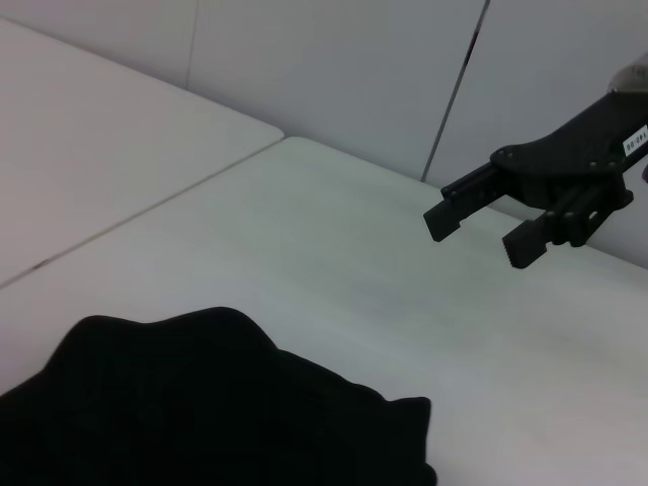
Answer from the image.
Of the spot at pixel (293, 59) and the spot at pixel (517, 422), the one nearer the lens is the spot at pixel (517, 422).
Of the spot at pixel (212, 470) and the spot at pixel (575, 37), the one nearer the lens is the spot at pixel (212, 470).
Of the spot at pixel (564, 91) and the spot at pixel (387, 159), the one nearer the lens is the spot at pixel (564, 91).
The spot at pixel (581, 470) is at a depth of 0.432 metres.
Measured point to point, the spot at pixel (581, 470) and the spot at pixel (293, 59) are 0.613 metres apart.
